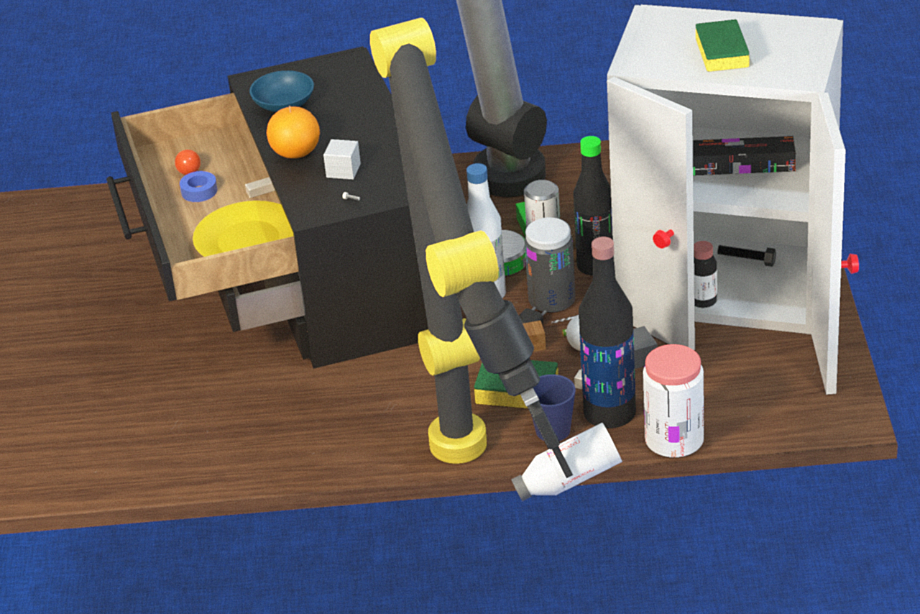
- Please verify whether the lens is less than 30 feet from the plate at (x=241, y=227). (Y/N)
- Y
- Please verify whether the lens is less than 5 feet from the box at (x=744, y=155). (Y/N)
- N
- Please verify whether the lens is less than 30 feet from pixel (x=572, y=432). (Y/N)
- Y
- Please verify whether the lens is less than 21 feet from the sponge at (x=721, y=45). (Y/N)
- Y
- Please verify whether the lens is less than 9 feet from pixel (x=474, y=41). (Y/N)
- N
